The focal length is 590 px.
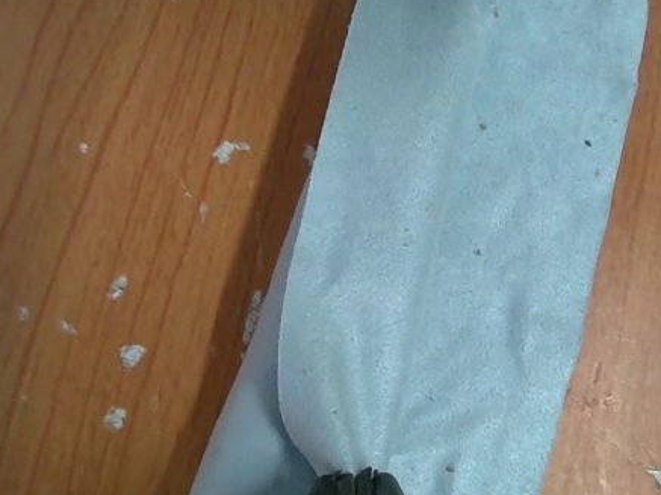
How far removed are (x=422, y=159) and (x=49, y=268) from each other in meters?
0.08

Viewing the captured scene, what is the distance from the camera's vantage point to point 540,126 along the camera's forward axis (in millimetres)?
129

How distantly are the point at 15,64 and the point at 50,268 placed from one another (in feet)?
0.14

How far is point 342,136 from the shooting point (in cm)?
12.2

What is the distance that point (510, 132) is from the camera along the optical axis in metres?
0.13

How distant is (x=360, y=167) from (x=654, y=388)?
0.08 m

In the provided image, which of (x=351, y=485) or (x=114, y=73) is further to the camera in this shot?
(x=114, y=73)

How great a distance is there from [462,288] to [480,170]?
2.6cm

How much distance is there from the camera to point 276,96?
12.9cm

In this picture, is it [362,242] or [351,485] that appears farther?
[362,242]

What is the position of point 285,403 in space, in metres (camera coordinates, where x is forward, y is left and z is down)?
(0.106, 0.008, 0.028)

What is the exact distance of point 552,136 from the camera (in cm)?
12.9

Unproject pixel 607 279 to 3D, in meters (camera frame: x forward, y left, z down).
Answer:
(0.125, -0.059, 0.007)

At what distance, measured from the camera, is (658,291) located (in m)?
0.12

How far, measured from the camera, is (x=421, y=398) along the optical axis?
0.11 m

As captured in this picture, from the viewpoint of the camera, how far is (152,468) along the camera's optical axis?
110 millimetres

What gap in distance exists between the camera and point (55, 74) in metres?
0.13

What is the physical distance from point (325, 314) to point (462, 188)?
40mm

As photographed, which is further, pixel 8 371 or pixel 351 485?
pixel 8 371

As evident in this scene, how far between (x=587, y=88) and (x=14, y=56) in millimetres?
123

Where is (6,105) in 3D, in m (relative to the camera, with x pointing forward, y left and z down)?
(0.124, 0.066, -0.029)
